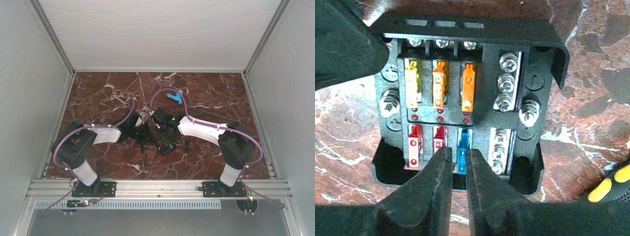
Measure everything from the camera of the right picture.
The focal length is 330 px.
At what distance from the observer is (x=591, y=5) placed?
154 mm

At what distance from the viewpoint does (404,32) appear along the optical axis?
0.434ft

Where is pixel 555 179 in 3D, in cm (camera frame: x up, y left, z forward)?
(-3.8, -5.2, 21.2)

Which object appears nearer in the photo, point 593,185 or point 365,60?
point 365,60

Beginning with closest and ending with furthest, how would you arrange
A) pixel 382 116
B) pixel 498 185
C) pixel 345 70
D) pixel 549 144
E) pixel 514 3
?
pixel 498 185
pixel 345 70
pixel 514 3
pixel 382 116
pixel 549 144

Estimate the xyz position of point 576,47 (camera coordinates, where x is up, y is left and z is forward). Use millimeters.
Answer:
(35, -51, 165)

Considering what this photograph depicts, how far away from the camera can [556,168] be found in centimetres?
20.7

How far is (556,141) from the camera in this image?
0.642ft

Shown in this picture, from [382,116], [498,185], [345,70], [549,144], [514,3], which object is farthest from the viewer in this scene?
[549,144]

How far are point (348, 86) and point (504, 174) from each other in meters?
0.098

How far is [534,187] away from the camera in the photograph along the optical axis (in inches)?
6.85

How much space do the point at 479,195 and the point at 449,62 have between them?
7.1 cm

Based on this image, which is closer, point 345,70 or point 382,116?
point 345,70

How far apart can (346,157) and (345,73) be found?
0.097m

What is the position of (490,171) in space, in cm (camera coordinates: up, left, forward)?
(-1.8, -0.6, 11.1)

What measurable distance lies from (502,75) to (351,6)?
73mm

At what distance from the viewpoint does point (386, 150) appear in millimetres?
183

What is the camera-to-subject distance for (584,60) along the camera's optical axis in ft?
0.552

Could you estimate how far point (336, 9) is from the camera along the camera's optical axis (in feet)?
0.342

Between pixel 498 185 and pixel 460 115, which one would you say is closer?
pixel 498 185

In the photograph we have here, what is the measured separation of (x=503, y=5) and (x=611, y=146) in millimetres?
105

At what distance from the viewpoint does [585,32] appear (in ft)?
0.527
